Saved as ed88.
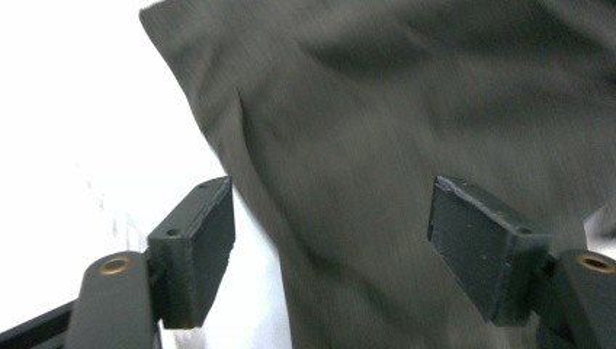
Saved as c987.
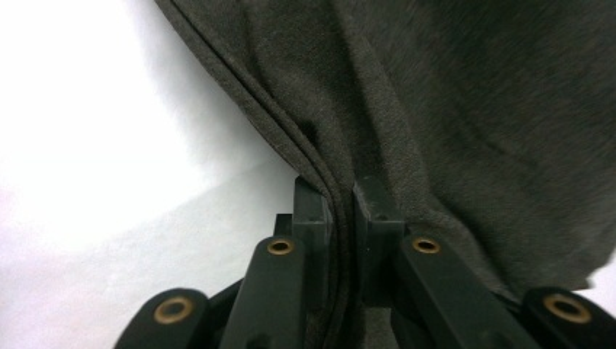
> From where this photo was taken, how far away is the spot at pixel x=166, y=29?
About 134 millimeters from the camera.
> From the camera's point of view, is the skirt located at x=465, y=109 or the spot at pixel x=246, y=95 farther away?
The skirt located at x=465, y=109 is more distant.
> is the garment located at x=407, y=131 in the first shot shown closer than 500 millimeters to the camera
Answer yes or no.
Yes
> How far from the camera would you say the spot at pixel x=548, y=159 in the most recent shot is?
About 125 millimeters.
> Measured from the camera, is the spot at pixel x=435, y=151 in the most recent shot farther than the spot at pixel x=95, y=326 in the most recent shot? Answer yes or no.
Yes
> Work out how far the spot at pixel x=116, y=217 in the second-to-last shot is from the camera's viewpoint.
205 millimeters or so.
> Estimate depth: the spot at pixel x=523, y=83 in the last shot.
That's 119 millimeters.
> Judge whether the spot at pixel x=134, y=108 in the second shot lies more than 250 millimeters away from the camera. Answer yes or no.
No
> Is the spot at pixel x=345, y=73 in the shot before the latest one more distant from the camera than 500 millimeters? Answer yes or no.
No
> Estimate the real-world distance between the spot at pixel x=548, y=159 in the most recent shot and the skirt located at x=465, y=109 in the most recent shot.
Somewhere around 37 millimeters.
